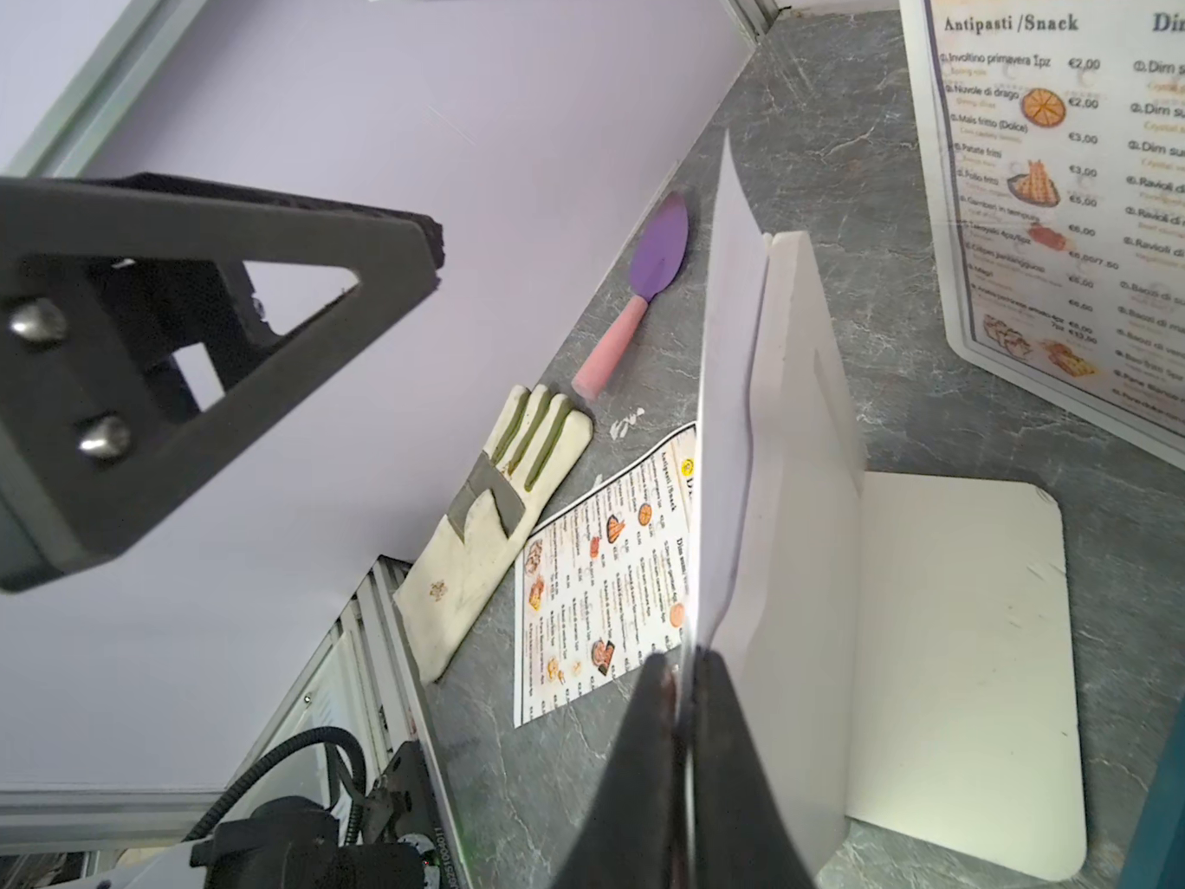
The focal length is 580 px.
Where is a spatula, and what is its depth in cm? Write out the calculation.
Pixel: (663, 245)
Endpoints: (589, 402), (684, 200)
Span in pixels = √((684 - 589)² + (402 - 200)²) = 223 px
Real span ≈ 20.7 cm
Distance = focal length · real span / span in pixels = 580 · 20.7 / 223 = 53.8 cm
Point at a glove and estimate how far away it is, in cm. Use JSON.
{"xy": [541, 432], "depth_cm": 53.8}
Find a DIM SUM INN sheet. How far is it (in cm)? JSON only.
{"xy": [605, 559], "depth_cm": 44.2}
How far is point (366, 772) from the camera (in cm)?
49.9
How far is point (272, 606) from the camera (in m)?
0.594
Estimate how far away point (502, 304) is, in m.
0.616
